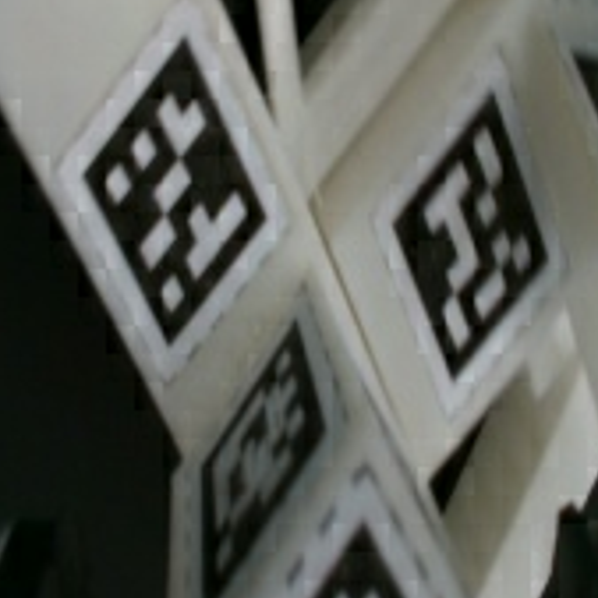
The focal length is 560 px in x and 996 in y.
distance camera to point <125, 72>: 3.4 inches
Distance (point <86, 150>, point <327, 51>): 1.7 inches
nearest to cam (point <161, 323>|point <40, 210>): point <161, 323>
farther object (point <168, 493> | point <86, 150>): point <168, 493>
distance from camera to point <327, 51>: 4.0 inches
